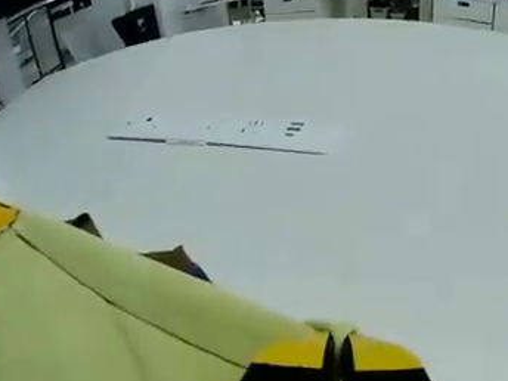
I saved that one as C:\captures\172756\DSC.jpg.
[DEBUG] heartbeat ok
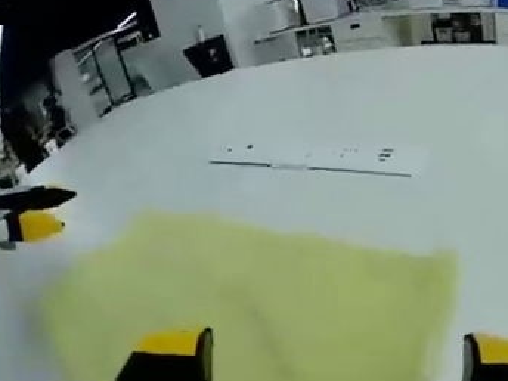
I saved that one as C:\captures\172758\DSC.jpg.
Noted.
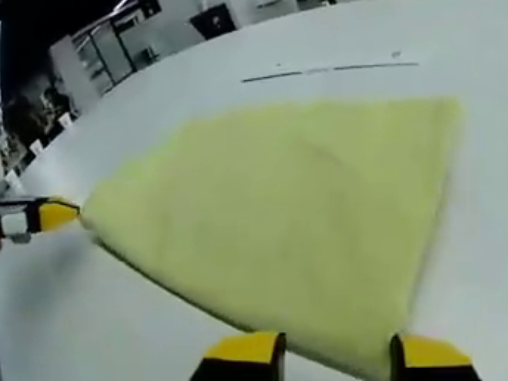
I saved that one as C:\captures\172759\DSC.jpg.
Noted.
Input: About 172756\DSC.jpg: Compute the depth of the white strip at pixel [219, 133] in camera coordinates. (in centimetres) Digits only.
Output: 30.9
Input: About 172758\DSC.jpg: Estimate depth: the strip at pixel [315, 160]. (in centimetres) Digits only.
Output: 35.8
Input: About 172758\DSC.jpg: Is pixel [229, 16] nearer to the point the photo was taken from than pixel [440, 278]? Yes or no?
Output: no
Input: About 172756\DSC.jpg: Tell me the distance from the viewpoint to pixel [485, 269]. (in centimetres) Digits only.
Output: 12.9
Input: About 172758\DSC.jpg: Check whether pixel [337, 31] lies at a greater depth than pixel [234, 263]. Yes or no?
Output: yes
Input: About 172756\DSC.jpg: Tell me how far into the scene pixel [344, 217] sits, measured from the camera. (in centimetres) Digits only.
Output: 18.6
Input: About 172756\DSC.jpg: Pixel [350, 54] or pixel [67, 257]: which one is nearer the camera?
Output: pixel [67, 257]
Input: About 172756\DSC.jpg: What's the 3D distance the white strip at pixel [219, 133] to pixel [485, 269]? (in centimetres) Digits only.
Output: 25.9
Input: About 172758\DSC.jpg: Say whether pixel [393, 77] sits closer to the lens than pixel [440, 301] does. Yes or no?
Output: no
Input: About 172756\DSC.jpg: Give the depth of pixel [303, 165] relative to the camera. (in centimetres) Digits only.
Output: 23.7
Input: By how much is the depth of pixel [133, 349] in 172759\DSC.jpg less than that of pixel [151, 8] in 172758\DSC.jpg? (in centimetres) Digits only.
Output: 275.0
